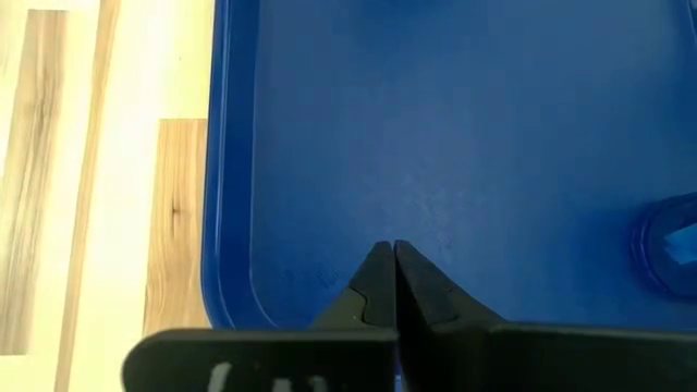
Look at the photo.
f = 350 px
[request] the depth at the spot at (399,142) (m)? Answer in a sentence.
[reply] The spot at (399,142) appears at a camera distance of 0.222 m.
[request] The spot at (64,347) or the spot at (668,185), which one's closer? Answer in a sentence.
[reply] Measured from the camera, the closer of the spot at (668,185) and the spot at (64,347) is the spot at (64,347).
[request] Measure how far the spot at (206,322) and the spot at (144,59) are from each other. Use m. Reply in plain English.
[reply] Straight-line distance, the spot at (206,322) to the spot at (144,59): 0.169 m.
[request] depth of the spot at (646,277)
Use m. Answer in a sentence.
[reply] The camera is separated from the spot at (646,277) by 0.214 m.
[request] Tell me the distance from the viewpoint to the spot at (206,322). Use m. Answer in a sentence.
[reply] Seen from the camera, the spot at (206,322) lies at a depth of 0.197 m.
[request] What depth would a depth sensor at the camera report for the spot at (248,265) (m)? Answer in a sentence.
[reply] In camera coordinates, the spot at (248,265) has a depth of 0.203 m.
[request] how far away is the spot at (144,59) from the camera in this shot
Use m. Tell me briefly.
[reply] The spot at (144,59) sits 0.222 m from the camera.
